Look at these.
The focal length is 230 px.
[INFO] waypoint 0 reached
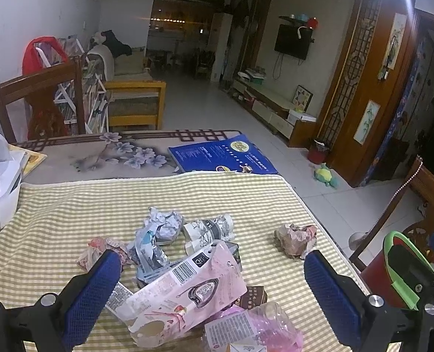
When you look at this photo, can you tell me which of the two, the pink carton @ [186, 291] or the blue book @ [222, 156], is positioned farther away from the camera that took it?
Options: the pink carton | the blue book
the blue book
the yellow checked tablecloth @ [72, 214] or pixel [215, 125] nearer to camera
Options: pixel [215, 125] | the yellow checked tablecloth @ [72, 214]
the yellow checked tablecloth @ [72, 214]
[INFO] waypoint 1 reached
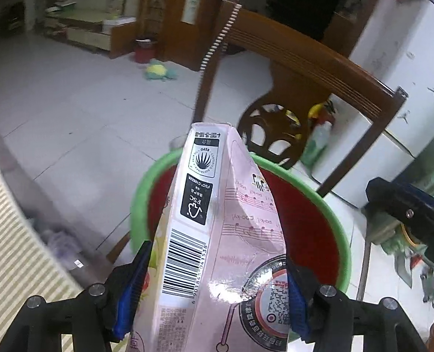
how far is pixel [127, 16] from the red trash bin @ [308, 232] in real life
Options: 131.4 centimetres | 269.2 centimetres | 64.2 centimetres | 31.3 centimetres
269.2 centimetres
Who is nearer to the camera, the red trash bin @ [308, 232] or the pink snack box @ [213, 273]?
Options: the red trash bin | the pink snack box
the pink snack box
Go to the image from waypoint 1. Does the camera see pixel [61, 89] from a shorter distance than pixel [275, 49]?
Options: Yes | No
No
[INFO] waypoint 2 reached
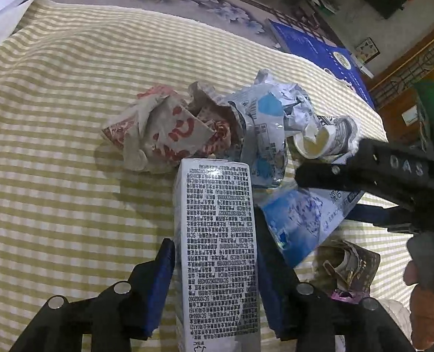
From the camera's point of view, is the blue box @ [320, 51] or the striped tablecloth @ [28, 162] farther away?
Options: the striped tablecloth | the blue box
the blue box
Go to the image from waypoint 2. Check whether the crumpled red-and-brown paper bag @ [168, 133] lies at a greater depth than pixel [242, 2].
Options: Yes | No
No
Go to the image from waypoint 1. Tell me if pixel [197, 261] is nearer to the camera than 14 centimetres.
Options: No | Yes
Yes
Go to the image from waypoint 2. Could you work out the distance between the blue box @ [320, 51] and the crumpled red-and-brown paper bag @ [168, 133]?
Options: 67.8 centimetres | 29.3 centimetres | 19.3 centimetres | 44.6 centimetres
44.6 centimetres
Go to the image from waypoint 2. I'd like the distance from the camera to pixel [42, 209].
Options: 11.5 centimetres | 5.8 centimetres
11.5 centimetres
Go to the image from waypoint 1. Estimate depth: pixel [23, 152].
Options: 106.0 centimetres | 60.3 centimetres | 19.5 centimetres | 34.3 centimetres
106.0 centimetres
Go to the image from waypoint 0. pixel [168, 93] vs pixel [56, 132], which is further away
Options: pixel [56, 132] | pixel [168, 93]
pixel [168, 93]
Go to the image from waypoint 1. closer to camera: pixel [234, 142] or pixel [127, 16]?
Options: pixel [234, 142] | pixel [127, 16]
pixel [234, 142]
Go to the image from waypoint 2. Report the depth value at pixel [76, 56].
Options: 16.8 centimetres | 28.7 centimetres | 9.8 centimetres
16.8 centimetres
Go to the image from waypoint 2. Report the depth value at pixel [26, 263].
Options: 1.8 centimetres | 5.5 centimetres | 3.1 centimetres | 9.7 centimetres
9.7 centimetres
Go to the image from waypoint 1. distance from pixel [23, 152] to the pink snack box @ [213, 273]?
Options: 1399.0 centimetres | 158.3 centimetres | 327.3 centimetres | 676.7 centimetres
158.3 centimetres
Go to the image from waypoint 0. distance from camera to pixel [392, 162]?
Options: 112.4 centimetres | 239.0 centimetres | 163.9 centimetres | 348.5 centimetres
239.0 centimetres
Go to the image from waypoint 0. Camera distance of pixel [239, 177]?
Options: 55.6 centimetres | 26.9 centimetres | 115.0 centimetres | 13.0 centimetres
55.6 centimetres
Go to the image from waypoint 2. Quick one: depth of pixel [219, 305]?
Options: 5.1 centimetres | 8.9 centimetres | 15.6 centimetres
8.9 centimetres
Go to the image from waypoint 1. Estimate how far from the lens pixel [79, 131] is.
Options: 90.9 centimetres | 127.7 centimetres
127.7 centimetres
